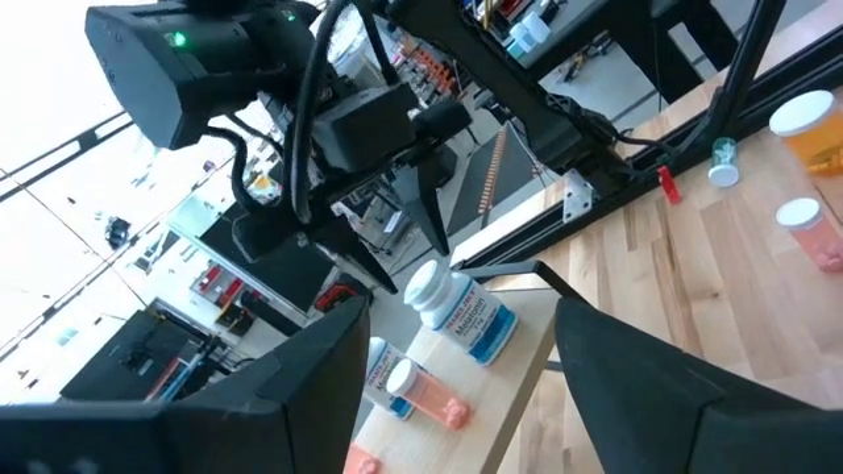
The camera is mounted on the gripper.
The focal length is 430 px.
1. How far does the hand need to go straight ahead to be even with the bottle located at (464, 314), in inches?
About 7.5 inches
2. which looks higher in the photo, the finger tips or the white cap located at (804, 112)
The white cap located at (804, 112)
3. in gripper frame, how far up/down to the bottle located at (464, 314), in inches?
Down: 4.3 inches
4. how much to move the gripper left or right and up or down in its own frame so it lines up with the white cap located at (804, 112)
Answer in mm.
Right: 309 millimetres, then up: 36 millimetres
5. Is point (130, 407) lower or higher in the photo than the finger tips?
Lower
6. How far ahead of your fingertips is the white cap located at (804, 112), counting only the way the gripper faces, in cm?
About 27.7 centimetres
